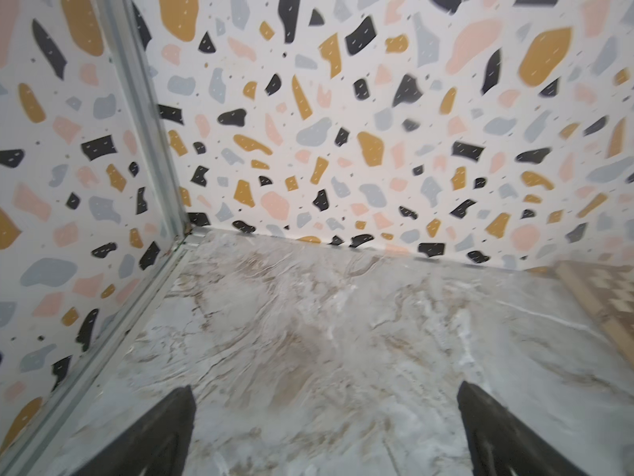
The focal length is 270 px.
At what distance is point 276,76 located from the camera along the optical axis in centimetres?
41.4

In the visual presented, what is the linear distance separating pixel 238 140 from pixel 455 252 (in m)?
0.476

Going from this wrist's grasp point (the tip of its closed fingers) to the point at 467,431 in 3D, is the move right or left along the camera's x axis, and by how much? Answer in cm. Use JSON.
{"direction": "right", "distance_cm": 4.5}

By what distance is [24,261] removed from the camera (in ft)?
1.002

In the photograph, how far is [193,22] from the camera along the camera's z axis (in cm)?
38.7

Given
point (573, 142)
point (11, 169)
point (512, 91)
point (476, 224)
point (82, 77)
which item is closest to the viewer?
point (11, 169)

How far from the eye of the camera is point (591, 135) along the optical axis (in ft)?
1.338

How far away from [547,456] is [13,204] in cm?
44.6

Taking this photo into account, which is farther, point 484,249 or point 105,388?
point 484,249

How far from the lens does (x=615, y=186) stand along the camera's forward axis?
1.453ft

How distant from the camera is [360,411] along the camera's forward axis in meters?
0.304

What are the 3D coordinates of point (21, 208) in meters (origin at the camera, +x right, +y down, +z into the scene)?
(-0.318, -0.030, 0.299)

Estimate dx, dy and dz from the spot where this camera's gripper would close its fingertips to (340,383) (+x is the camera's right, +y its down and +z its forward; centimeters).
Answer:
(2.7, 11.8, 23.4)

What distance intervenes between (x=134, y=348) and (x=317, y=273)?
0.276 meters

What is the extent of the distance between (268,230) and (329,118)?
247mm

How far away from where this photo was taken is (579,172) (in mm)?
438

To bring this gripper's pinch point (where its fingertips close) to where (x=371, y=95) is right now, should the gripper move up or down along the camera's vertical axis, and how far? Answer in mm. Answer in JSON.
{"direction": "up", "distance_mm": 259}

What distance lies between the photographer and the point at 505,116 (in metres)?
0.409

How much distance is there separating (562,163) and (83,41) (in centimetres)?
71.2

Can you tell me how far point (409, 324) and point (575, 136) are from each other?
38.2 centimetres

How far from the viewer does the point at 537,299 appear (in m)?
0.466

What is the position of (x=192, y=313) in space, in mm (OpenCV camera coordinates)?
(-181, 104, 391)

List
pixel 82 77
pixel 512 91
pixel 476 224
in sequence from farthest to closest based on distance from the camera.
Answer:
1. pixel 476 224
2. pixel 512 91
3. pixel 82 77

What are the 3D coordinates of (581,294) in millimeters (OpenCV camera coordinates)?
(487, 98, 468)

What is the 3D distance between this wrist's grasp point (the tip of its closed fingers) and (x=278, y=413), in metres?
0.249

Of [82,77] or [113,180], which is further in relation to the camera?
[113,180]

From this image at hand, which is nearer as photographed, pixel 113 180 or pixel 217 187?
pixel 113 180
